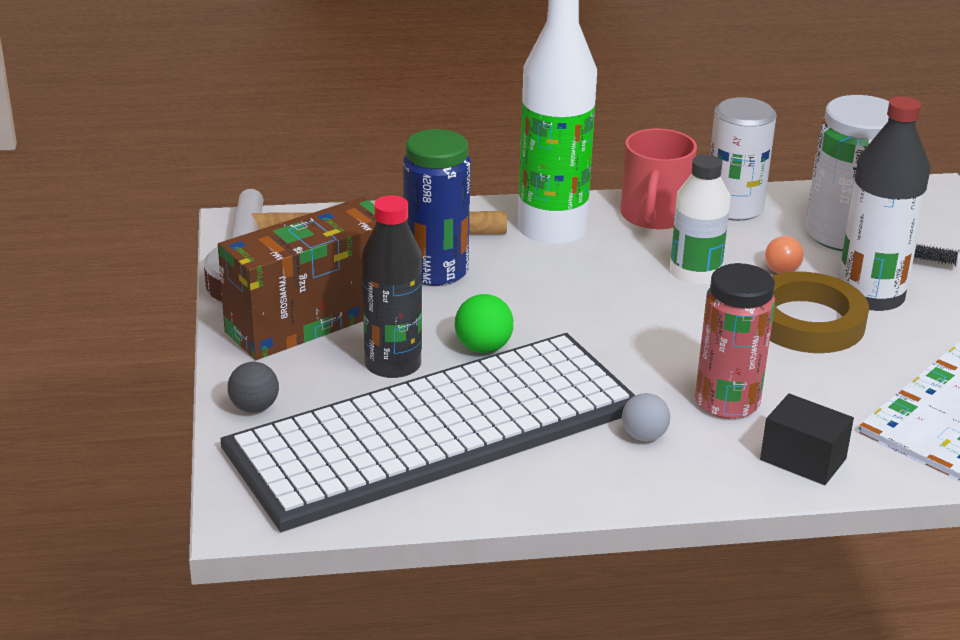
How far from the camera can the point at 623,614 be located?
220.2cm

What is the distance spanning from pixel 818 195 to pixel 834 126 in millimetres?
82

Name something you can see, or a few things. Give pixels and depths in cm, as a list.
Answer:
- ball (646, 417): 139.1 cm

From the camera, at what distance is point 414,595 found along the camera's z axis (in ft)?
7.301

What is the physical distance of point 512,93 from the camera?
362.1cm

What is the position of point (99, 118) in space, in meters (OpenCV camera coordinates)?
(-0.831, -0.440, 3.472)

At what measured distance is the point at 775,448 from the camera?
1.381 meters

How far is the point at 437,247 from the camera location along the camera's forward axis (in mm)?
1599

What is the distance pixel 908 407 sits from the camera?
1453 millimetres

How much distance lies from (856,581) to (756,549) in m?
0.149

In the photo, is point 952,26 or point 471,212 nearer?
point 471,212

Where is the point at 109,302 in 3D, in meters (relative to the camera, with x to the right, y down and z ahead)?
(-0.663, -0.031, 2.848)

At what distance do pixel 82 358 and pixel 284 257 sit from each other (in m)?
1.324

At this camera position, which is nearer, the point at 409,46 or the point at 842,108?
the point at 842,108

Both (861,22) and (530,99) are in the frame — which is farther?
(861,22)

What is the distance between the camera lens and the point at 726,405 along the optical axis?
4.704 ft

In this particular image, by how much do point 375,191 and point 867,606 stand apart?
4.626 feet

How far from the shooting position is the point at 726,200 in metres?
1.605
